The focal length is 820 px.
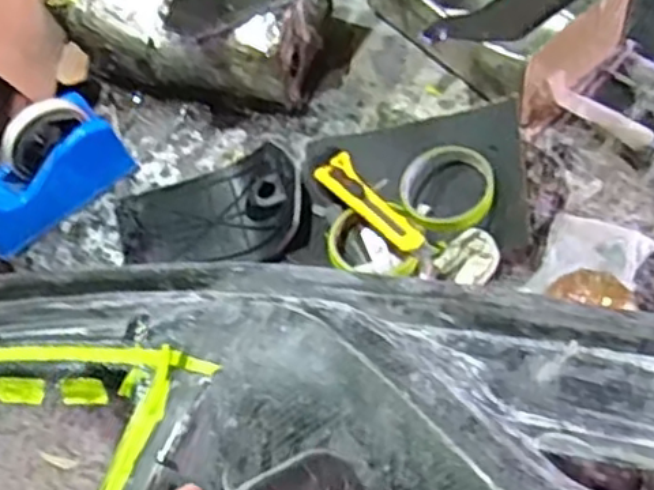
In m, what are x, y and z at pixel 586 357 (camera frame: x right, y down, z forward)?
(0.185, 0.080, 0.583)

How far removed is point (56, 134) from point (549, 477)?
545mm

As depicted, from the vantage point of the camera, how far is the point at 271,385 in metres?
0.572

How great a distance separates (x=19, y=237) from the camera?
2.656 ft

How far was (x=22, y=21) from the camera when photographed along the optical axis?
82.7 centimetres

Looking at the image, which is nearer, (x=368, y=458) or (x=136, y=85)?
(x=368, y=458)

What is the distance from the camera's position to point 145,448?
0.556 meters

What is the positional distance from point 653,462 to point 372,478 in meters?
0.175

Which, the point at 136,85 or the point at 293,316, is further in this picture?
the point at 136,85

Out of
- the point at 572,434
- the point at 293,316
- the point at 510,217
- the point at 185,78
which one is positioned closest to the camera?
the point at 572,434

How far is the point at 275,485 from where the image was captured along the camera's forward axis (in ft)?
1.402

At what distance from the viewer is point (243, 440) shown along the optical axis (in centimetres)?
57.2

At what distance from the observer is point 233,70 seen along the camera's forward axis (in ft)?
2.706

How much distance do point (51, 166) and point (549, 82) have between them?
0.502m

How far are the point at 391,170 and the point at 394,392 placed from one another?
32.5 cm

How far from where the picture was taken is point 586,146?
0.847 m

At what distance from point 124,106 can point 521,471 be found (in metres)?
0.609

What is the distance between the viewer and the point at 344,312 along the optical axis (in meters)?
0.591

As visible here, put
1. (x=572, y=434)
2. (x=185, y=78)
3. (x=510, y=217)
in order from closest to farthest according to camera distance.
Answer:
(x=572, y=434) < (x=510, y=217) < (x=185, y=78)

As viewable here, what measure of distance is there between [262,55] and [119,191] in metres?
0.204

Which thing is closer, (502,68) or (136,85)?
(502,68)

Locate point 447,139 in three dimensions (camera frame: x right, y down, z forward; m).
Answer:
(0.116, -0.102, 0.789)

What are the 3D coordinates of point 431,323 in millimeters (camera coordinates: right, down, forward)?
(77, 57, 602)
